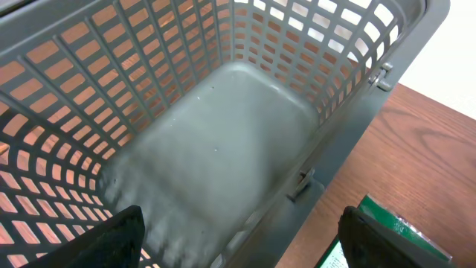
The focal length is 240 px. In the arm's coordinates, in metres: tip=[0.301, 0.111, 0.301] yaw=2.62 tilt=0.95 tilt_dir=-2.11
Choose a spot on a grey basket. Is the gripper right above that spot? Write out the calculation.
Grey basket: pixel (260, 77)
Spot straight below the gripper: (231, 252)
Gap right in the image ≈ 0.049 m
Gap up in the image ≈ 0.320 m
Image right, in the arm's axes = (cos(yaw), sin(yaw)) = (cos(2.62), sin(2.62)) = (-0.867, 0.498)
Image up, in the arm's axes = (-sin(yaw), cos(yaw)) = (-0.498, -0.867)
Move = gap right × image right + gap up × image up = 0.049 × (-0.867, 0.498) + 0.320 × (-0.498, -0.867) = (-0.202, -0.253) m
Goal = tip + move = (0.301, 0.111) + (-0.202, -0.253) = (0.099, -0.142) m
Length of the move = √((-0.202)² + (-0.253)²) = 0.324 m
Lined up (within 0.02 m)? 0.324 ≥ 0.02, so no
